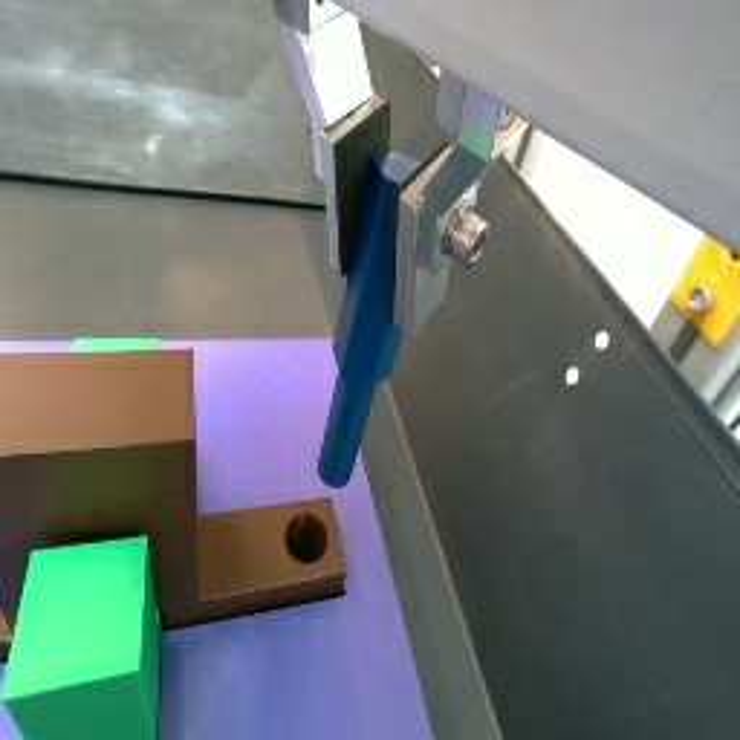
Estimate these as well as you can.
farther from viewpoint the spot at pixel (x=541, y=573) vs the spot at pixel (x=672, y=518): The spot at pixel (x=541, y=573).
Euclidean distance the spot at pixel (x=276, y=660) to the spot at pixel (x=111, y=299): 10.6 inches.
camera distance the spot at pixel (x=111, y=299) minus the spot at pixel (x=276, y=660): 6.8 inches.
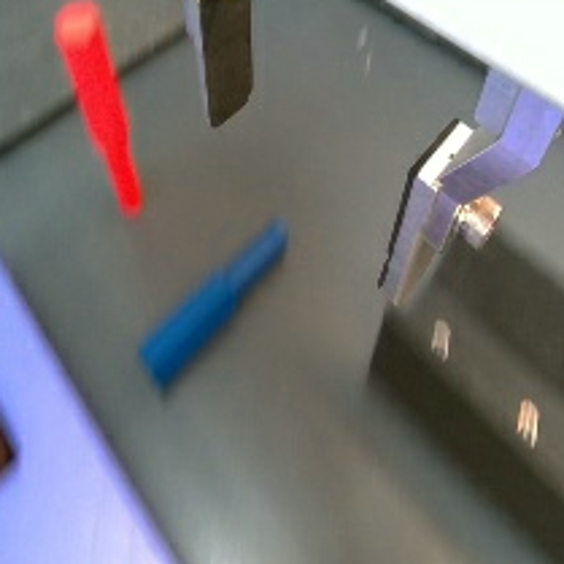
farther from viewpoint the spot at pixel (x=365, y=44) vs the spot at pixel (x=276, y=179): The spot at pixel (x=365, y=44).
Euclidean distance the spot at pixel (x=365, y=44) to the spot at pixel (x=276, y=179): 5.9 inches.
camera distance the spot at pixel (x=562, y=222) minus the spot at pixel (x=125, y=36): -2.4 inches.
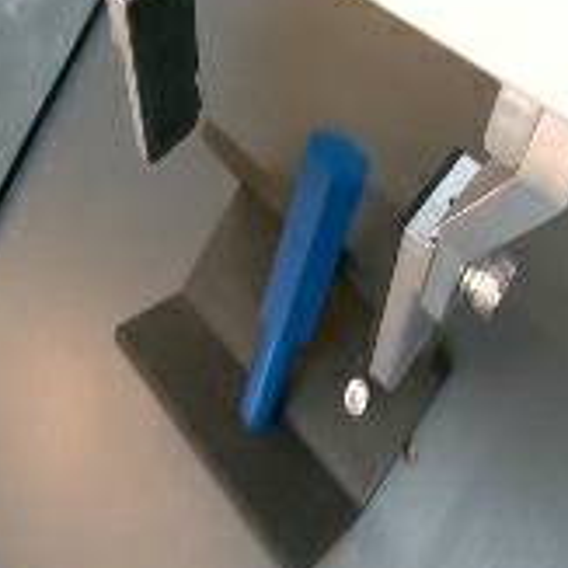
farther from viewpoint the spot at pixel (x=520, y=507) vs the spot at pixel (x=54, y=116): The spot at pixel (x=54, y=116).
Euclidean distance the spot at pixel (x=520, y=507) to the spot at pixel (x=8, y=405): 10.9 inches.
